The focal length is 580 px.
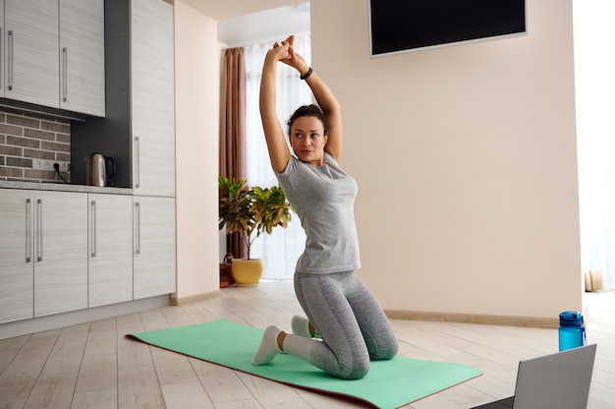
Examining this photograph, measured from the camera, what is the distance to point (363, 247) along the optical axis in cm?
376

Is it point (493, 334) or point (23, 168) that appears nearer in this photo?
point (493, 334)

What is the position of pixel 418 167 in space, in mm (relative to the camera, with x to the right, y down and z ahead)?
(686, -229, 3619)

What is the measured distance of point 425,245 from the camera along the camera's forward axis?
3.59 metres

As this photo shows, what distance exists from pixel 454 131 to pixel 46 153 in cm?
271

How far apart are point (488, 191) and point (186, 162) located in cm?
227

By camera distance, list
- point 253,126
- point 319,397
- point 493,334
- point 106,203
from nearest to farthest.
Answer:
point 319,397 → point 493,334 → point 106,203 → point 253,126

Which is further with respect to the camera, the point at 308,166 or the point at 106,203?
the point at 106,203

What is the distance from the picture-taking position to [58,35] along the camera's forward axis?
3.67 meters

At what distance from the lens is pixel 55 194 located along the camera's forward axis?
3340 millimetres

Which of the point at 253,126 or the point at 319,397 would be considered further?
the point at 253,126

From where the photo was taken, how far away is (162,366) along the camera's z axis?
2.49 meters

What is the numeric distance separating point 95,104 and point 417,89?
2162mm

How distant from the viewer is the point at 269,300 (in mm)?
4676

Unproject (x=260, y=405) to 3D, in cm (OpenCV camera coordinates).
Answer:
(-15, 67, 194)

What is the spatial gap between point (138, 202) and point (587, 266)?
150 inches

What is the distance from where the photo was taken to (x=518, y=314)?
11.0 feet

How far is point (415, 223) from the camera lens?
3.62m

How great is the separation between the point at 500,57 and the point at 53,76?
8.92 feet

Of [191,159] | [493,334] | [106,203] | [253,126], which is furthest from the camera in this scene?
[253,126]

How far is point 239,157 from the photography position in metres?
6.35

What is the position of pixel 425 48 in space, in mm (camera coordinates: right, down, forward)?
(702, -924, 3461)

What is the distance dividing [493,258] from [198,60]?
2761 mm
